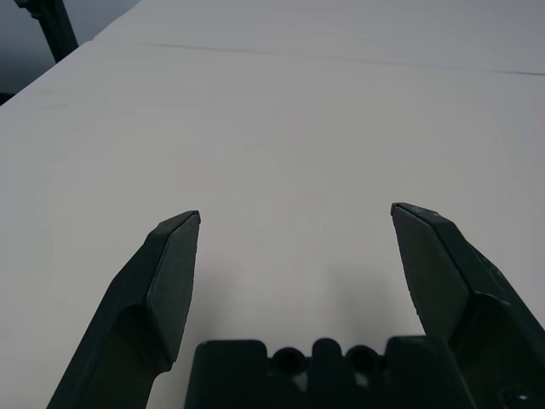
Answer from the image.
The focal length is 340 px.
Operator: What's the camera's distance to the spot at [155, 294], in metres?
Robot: 0.081 m or so.
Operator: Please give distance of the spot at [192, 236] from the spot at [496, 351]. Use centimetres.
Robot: Approximately 9.1 cm.
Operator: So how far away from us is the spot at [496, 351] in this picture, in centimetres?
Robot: Maybe 7.4 cm.
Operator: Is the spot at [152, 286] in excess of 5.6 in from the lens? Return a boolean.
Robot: False
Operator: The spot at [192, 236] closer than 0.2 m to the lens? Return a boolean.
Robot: True
